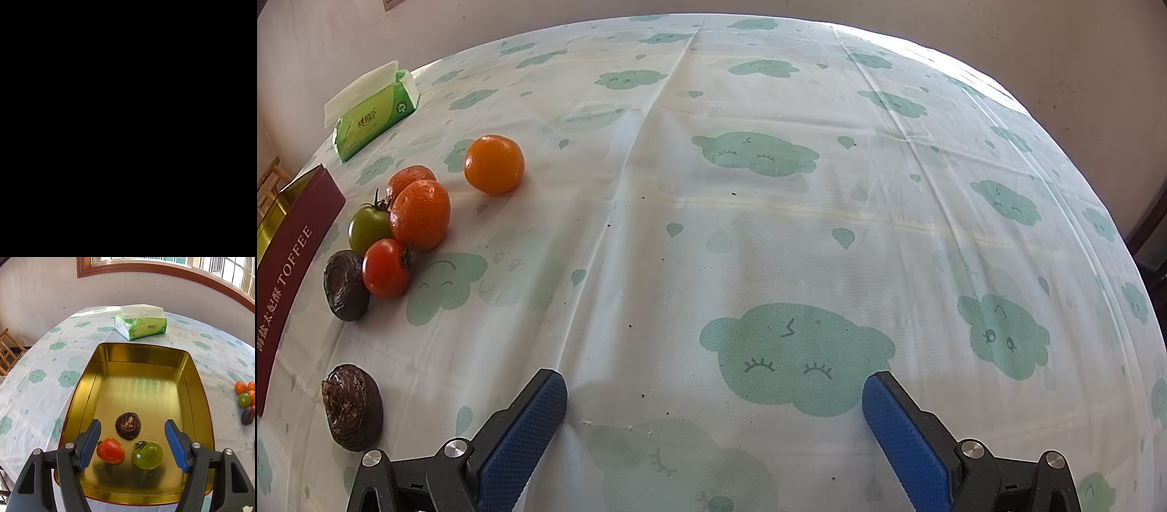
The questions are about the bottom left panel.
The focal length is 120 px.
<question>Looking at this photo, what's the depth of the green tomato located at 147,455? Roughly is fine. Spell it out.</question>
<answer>Twelve centimetres.</answer>
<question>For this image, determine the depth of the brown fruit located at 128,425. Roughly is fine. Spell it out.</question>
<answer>Fifteen centimetres.</answer>
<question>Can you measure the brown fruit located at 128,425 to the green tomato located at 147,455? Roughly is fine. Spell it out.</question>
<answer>Five centimetres.</answer>
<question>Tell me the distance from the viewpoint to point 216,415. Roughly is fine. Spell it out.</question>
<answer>Eighteen centimetres.</answer>
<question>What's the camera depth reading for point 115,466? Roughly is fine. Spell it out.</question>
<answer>Thirteen centimetres.</answer>
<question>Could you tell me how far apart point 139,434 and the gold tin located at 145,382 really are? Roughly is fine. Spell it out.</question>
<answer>Ten centimetres.</answer>
